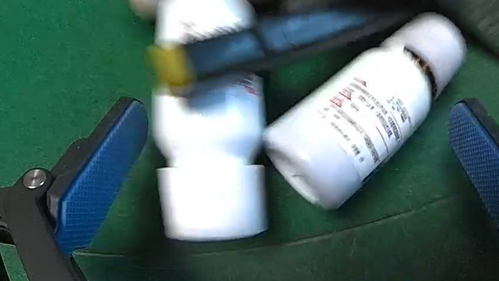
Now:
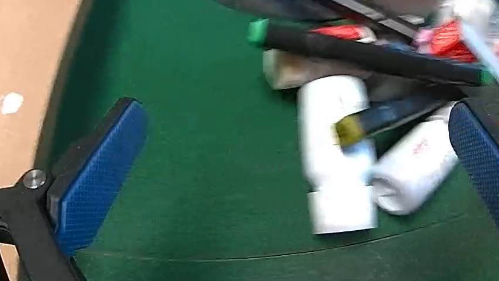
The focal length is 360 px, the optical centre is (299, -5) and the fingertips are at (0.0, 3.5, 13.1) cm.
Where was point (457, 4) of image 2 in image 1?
out of view
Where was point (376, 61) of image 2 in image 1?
out of view
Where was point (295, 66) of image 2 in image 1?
out of view
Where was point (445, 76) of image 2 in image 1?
out of view
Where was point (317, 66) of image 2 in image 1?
out of view
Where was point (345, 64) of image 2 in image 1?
out of view
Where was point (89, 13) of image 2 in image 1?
out of view
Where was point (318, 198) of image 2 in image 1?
[170, 179]
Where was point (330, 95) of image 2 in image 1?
[182, 17]
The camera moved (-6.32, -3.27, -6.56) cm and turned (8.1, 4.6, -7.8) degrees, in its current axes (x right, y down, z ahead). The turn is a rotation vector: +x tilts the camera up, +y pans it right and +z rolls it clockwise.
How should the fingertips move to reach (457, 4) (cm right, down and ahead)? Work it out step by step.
In image 1: out of view, so can't triangulate
Depth ~ 25.7 cm
Right of the camera ~ 12.1 cm
Down from the camera ~ 0.7 cm
Offset = (right, down, depth) - fingertips = (12.1, 0.7, 25.7) - (0.0, 3.5, 13.1) = (12.1, -2.8, 12.6) cm
Between the fingers? no
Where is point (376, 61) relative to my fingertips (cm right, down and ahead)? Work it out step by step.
In image 1: out of view, so can't triangulate
Depth ~ 17.9 cm
Right of the camera ~ 4.0 cm
Down from the camera ~ 3.4 cm
Offset = (right, down, depth) - fingertips = (4.0, 3.4, 17.9) - (0.0, 3.5, 13.1) = (4.0, -0.1, 4.8) cm
Between the fingers? no
